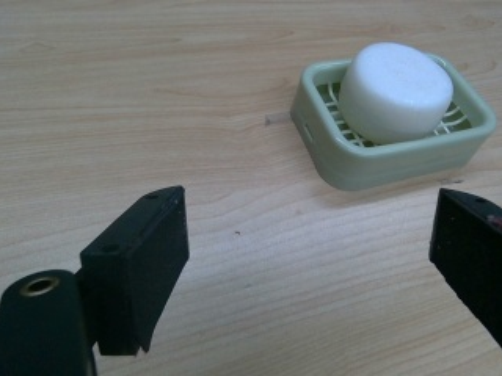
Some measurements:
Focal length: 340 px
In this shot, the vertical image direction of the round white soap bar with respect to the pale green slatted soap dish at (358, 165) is up.
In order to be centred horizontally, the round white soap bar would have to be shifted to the left.
